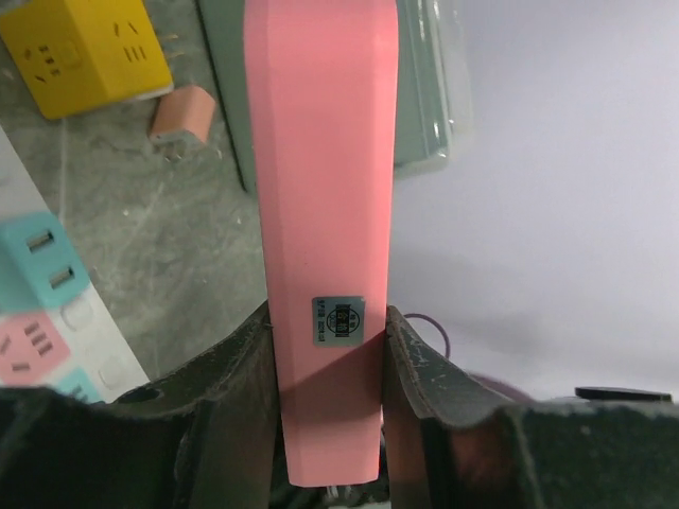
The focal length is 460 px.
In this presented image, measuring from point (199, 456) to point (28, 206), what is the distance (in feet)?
0.77

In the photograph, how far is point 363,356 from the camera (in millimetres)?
123

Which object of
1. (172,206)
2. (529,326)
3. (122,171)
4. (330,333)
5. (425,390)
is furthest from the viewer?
(529,326)

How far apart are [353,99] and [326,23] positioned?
14mm

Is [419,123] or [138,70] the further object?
[419,123]

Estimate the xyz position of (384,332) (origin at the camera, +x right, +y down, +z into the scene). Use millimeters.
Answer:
(12, 21, 122)

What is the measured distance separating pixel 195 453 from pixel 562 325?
71.8 cm

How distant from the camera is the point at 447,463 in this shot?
50 mm

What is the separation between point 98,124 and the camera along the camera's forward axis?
0.33 meters

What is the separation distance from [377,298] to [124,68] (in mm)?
247

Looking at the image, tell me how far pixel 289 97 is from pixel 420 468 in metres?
0.07

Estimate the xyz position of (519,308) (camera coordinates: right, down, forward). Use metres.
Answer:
(0.279, 0.083, 0.699)

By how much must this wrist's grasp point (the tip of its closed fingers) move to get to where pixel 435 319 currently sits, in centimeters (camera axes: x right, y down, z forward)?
(16.3, 9.1, 61.3)

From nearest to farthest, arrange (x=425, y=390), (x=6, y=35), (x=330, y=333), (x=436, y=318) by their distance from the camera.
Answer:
(x=425, y=390)
(x=330, y=333)
(x=6, y=35)
(x=436, y=318)

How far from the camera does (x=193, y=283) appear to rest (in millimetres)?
398

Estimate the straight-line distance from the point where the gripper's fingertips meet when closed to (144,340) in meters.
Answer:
0.25

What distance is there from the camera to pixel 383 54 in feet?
0.28

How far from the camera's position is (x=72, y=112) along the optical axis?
0.28 m

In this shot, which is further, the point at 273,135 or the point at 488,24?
the point at 488,24

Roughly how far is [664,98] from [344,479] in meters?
0.62

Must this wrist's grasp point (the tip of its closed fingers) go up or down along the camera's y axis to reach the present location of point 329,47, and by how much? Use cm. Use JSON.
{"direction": "up", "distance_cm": 5.7}

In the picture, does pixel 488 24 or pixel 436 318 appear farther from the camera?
pixel 436 318

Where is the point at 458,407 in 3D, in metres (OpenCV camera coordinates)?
(0.018, 0.023, 0.068)

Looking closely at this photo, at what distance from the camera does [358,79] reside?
0.09 metres

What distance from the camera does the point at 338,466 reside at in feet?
0.48

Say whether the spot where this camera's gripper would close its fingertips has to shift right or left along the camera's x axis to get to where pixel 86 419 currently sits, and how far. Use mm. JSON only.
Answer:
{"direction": "left", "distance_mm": 22}

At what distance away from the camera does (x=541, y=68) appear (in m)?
0.58
